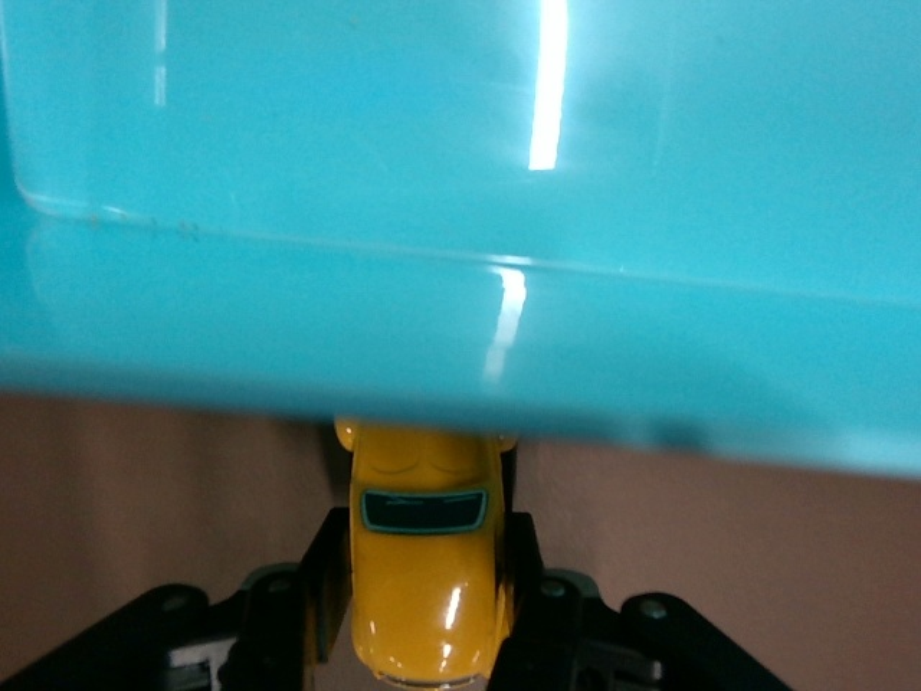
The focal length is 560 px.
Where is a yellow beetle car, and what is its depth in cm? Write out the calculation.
Position in the image: (429, 598)
Endpoints: (351, 553), (501, 557)
Size in the image = sqrt((501 - 351)^2 + (557 - 553)^2) = 150 px
True size ≈ 3.7 cm
Depth = focal length * true size / size in the image = 560 * 3.7 / 150 = 13.8 cm
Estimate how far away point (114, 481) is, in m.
0.170
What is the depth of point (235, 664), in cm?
8.7
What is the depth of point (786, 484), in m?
0.173
